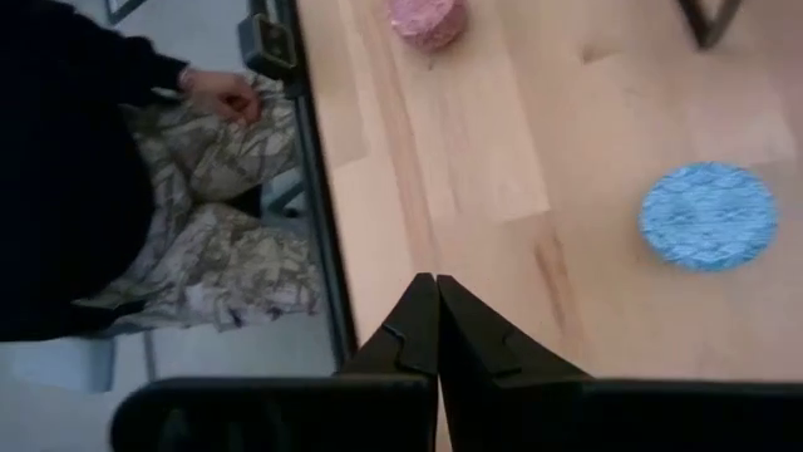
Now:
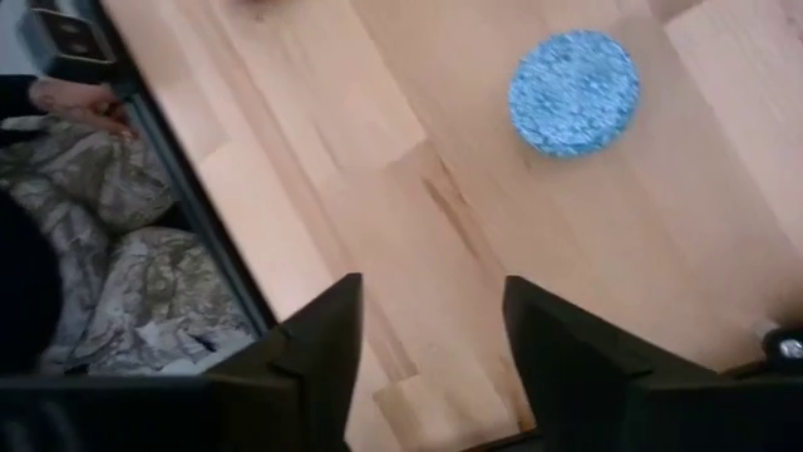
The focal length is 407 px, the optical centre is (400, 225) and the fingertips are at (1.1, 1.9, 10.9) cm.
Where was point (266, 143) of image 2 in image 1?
[401, 169]
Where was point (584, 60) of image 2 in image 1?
[727, 191]
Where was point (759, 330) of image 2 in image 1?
out of view
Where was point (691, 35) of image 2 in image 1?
out of view
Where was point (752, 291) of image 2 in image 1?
out of view
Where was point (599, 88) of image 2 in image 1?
[735, 219]
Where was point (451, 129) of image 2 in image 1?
[574, 210]
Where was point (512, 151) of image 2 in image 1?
[629, 247]
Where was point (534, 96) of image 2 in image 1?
[670, 208]
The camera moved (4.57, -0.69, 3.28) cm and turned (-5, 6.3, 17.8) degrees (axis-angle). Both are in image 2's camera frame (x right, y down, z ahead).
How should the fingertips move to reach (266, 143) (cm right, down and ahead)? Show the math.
Same point in image 1: (401, 169)
Lens distortion: small
Corrected for the turn = (401, 169) rotated by (5, -6.3, -17.8) degrees = (333, 142)
Disparity in x = 333 − 266 = 67 px
Pixels from centre = 333 − 400 = -67 px
Depth = (focal length × move right − pixels from centre × move ahead) / disparity = (407 × 4.57 − (-67) × 3.28) / 67 = (1859.99 − (-219.76)) / 67 = 2079.75 / 67 = 31.0 cm
Right of the camera = (x − centre x) × depth / focal length = (266 − 400) × 31.0 / 407 = -10.2 cm
Down from the camera = (y − centre y) × depth / focal length = (143 − 225) × 31.0 / 407 = -6.2 cm
From the fingertips = (right, down, depth) − fingertips = (-10.2, -6.2, 31.0) − (1.1, 1.9, 10.9) = (-11.3, -8.1, 20.1) cm
Is that point where the fingertips would close? no
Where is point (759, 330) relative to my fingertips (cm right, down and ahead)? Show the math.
Same point in image 1: out of view, so can't triangulate
Depth ≈ 21.7 cm
Right of the camera ≈ 19.4 cm
Down from the camera ≈ 5.7 cm
From the fingertips = (right, down, depth) − fingertips = (19.4, 5.7, 21.7) − (1.1, 1.9, 10.9) = (18.3, 3.8, 10.8) cm
Is that point where the fingertips would close? no
